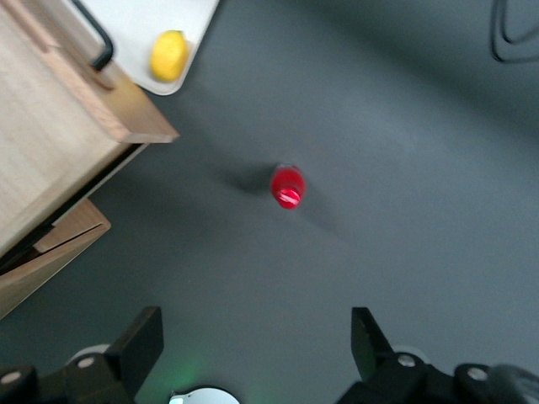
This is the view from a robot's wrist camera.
Raising the minimum range of a depth filter until one of the black handle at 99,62 or the yellow fruit at 169,50 is dropped, which goes first?
Answer: The black handle.
Which of the yellow fruit at 169,50 or the black handle could a straight wire from the camera reach only using the longer length?
Answer: The yellow fruit.
Suppose a camera move to centre the black handle is too small. Which side of centre will the black handle still be on, right or left?
Answer: Left.
What sign is the yellow fruit at 169,50's horizontal offset from centre if leftward counts as positive, negative or positive?
Answer: Positive.
